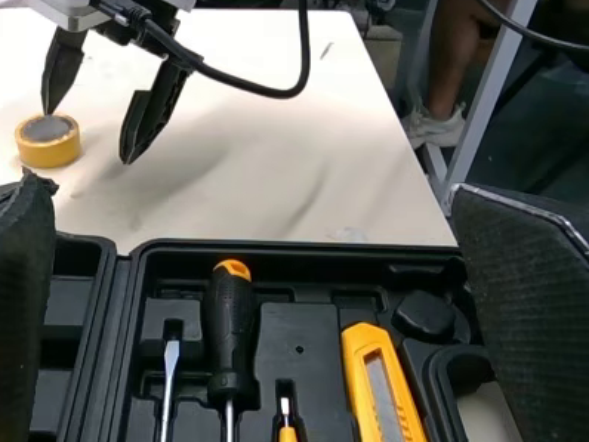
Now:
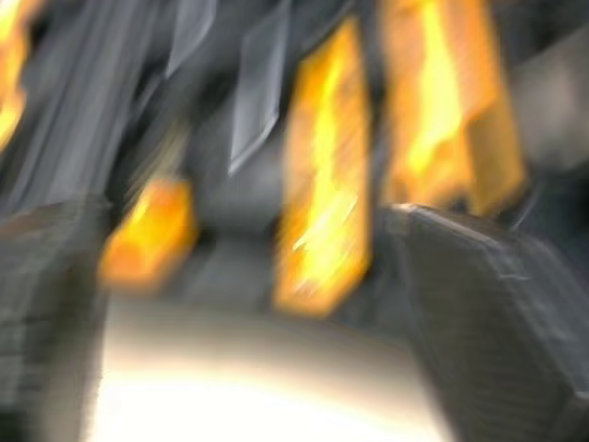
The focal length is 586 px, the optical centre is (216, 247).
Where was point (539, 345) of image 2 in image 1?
on the gripper
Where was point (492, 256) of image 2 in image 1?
on the gripper
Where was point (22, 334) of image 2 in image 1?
on the gripper
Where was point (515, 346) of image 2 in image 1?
on the gripper
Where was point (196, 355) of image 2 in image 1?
out of view
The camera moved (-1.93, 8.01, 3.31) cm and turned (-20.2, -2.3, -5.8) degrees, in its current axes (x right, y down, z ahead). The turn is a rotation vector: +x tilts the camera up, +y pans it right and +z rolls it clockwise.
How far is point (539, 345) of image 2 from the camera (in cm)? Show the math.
In image 1: it moves with the camera, so can't triangulate
Depth ≈ 6.2 cm
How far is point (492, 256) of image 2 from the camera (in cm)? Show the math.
In image 1: it moves with the camera, so can't triangulate
Depth ≈ 7.2 cm
